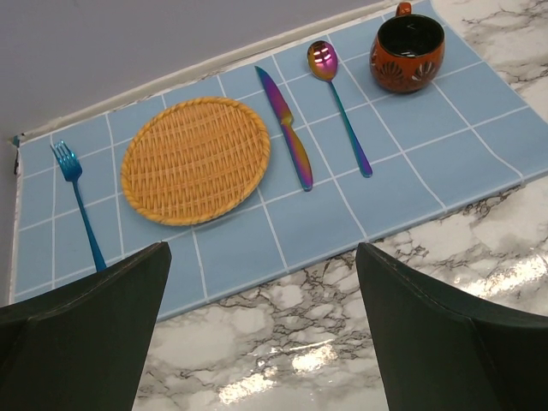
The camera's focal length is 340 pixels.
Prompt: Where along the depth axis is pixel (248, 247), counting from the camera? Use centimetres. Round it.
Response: About 34 centimetres from the camera.

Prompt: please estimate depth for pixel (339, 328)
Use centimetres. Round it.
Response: Looks like 30 centimetres.

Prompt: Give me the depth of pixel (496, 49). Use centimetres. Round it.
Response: About 42 centimetres.

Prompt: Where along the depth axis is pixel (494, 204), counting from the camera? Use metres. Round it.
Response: Its depth is about 0.33 metres.

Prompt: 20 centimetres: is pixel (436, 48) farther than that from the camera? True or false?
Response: True.

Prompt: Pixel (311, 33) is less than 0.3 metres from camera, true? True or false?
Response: False.

